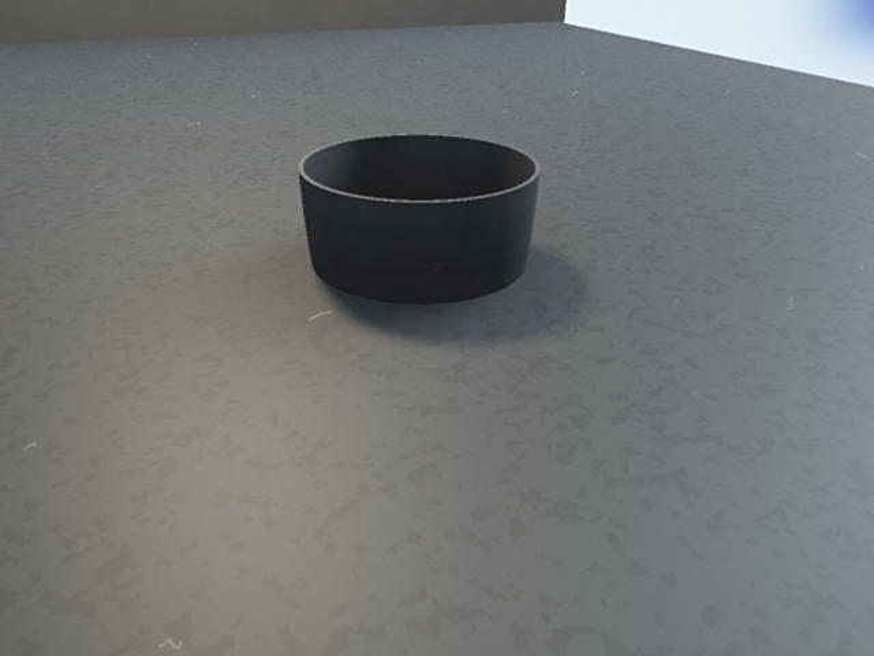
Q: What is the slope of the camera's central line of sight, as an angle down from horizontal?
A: 28 deg
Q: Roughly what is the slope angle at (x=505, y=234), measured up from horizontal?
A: 87 deg
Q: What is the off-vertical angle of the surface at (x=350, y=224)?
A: 3 deg
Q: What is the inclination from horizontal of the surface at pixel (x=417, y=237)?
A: 87 deg
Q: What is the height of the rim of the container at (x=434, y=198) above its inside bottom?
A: 1.4 inches
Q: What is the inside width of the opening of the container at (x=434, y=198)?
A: 3.6 inches
